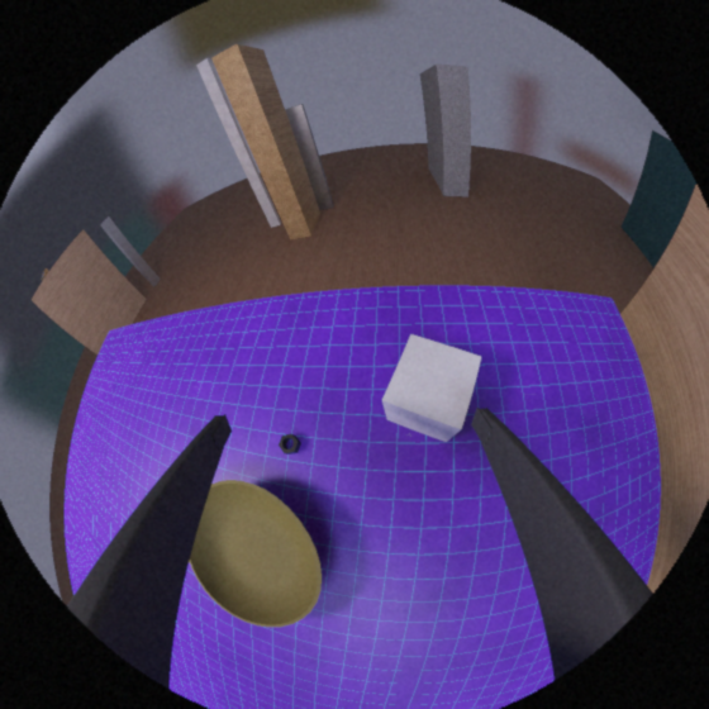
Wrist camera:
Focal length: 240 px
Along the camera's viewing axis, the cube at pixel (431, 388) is 14.0cm out.
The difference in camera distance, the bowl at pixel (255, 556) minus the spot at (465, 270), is -96.2cm.
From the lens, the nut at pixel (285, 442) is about 18.9cm away.
